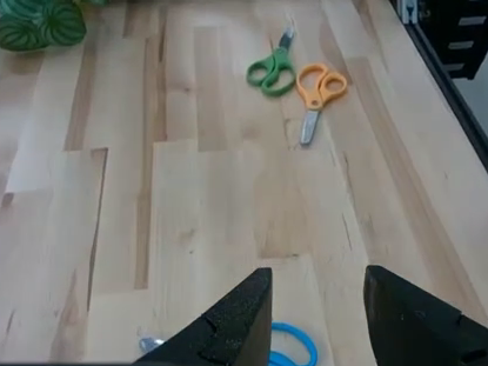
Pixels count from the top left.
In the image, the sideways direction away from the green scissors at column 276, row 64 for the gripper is right.
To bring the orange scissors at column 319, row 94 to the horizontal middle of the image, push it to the left.
